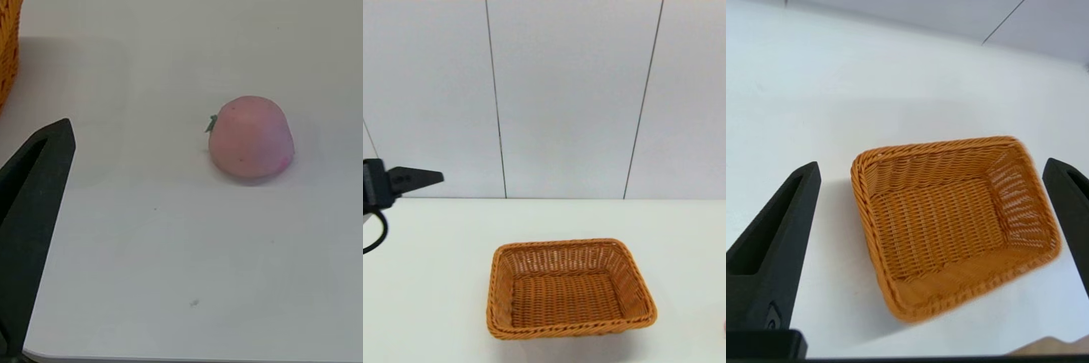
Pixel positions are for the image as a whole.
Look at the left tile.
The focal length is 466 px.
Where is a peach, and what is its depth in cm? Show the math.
Position in the image: (251, 138)
Edge pixels: (235, 99), (263, 181)
Span in pixels = sqrt((263 - 235)^2 + (181 - 99)^2) = 87 px
Actual span: about 6.2 cm
Distance from the camera = focal length * actual span / span in pixels = 466 * 6.2 / 87 = 33.2 cm
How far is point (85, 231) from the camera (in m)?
0.309
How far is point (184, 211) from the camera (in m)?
0.319
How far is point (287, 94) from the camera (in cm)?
40.5
